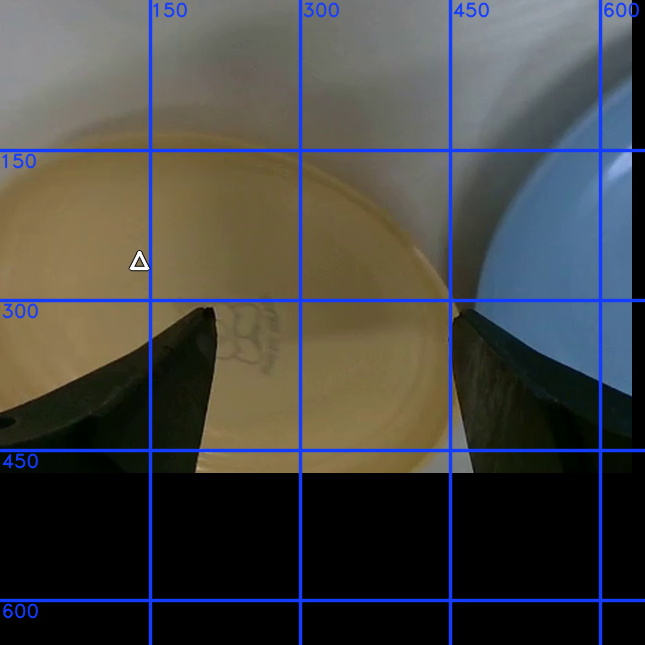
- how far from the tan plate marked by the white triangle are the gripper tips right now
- roughly 10.0 cm
